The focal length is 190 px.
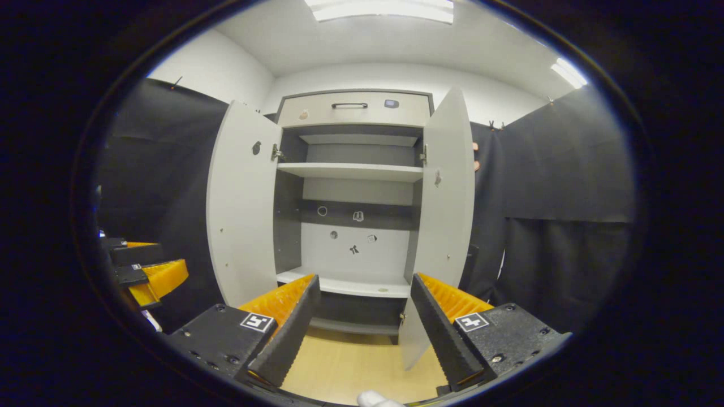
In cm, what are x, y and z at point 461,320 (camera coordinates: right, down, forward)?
(5.0, 6.5, 6.4)

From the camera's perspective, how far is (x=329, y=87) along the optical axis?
4.233ft

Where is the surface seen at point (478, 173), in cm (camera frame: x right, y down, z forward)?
(74.9, -25.1, 98.3)

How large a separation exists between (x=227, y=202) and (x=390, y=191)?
65.8cm

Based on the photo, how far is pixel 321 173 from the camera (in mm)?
655

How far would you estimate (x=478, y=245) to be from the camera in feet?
3.176

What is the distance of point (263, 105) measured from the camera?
134.3cm

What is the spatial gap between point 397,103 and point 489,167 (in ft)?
2.923

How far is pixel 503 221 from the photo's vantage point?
94.6 cm

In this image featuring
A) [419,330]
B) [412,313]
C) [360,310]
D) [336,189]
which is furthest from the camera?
[336,189]

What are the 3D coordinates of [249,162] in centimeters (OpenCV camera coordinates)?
(-29.9, -13.5, 39.4)

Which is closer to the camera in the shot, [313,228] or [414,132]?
[414,132]

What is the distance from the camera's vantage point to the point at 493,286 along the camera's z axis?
93.4cm

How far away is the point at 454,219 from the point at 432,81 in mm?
1671

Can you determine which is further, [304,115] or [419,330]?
[304,115]

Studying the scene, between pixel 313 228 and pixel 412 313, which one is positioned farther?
pixel 313 228

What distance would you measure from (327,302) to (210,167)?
731mm

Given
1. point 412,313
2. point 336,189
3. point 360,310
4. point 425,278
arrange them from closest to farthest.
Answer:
point 425,278 → point 412,313 → point 360,310 → point 336,189

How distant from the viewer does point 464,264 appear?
237 mm

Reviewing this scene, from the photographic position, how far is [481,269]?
95.6 centimetres

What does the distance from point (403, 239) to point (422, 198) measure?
346mm

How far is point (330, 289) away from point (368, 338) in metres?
0.404

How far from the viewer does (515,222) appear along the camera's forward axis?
0.853 m
